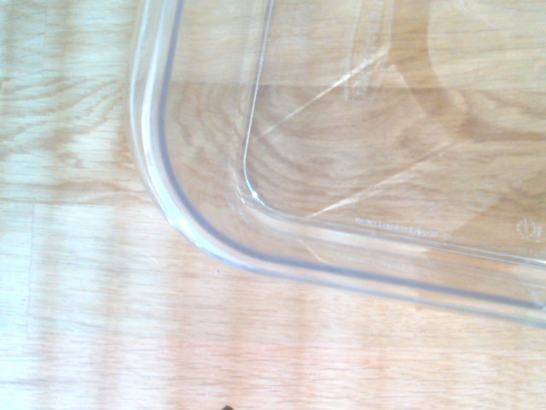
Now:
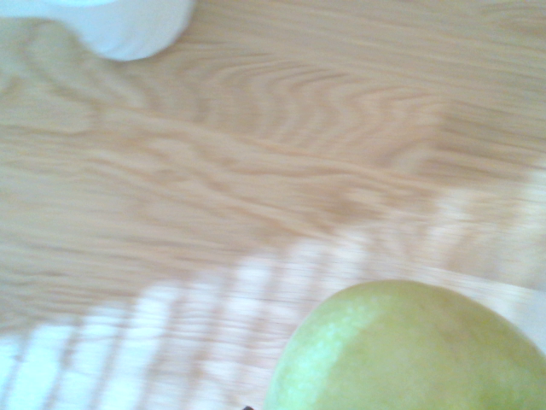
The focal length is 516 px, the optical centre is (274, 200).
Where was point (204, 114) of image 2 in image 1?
out of view
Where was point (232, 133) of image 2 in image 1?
out of view
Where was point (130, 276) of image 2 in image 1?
out of view
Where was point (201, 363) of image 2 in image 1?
out of view
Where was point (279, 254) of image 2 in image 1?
out of view
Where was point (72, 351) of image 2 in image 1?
out of view
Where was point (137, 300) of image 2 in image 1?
out of view
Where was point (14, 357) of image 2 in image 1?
out of view
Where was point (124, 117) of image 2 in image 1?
out of view
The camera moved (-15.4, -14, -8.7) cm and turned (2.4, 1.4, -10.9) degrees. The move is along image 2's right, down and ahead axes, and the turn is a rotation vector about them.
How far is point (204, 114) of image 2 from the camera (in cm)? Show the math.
Same point in image 1: out of view, so can't triangulate
Estimated depth ≈ 31.5 cm
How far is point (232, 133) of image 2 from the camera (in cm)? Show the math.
Same point in image 1: out of view, so can't triangulate
Estimated depth ≈ 31.5 cm
